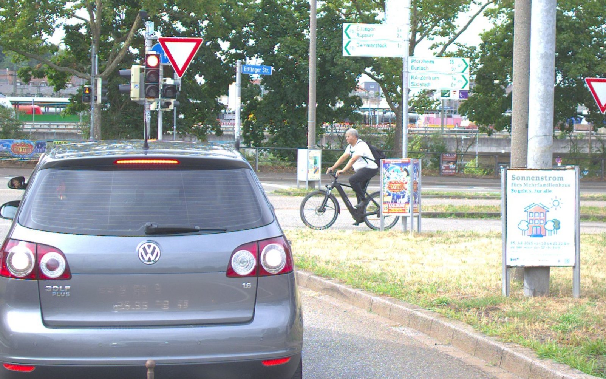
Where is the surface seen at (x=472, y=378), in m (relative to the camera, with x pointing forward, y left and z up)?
(8.59, -1.12, -1.25)

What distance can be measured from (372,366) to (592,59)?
42.9 metres

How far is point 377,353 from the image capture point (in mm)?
9573

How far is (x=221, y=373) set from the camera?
263 inches

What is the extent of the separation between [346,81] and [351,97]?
600 mm

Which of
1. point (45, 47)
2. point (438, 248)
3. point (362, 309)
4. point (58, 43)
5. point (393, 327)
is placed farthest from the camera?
point (58, 43)

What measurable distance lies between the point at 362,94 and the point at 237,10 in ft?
18.6

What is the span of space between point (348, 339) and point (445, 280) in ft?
10.0

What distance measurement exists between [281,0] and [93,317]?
42253 millimetres

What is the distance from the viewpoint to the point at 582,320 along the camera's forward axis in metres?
9.76

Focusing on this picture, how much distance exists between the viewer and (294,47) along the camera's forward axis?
4649cm

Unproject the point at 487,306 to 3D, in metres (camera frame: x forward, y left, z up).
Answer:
(10.85, -1.55, -0.97)

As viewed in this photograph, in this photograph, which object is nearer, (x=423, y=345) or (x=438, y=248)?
(x=423, y=345)

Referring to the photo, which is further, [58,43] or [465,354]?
[58,43]

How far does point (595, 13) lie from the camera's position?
50.6 metres

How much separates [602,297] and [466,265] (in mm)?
3582

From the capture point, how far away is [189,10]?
48018mm

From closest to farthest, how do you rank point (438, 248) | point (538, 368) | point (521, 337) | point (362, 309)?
point (538, 368)
point (521, 337)
point (362, 309)
point (438, 248)

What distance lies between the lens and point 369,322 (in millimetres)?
11294

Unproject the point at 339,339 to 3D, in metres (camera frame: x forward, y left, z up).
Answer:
(10.26, -0.29, -1.18)

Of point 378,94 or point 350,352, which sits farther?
point 378,94

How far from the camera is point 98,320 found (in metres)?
6.60

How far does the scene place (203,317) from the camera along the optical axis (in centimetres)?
666
